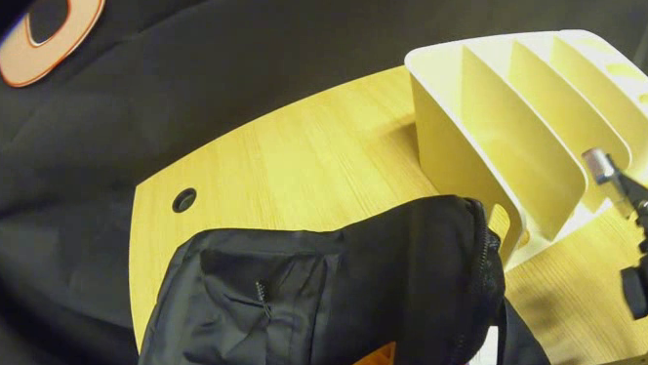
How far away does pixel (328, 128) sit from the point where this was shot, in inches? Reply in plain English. Pixel (328, 128) has a depth from the camera of 19.9 in.
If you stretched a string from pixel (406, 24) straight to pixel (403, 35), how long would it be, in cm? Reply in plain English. The Euclidean distance from pixel (406, 24) to pixel (403, 35) measures 2.6 cm.
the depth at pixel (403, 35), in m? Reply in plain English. The z-distance from the camera to pixel (403, 35) is 0.507 m.
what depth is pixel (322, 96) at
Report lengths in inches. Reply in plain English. Pixel (322, 96) lies at roughly 22.3 in from the camera.
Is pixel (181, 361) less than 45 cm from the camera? yes
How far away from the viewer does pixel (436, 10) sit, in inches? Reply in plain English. Pixel (436, 10) is at a depth of 18.4 in.
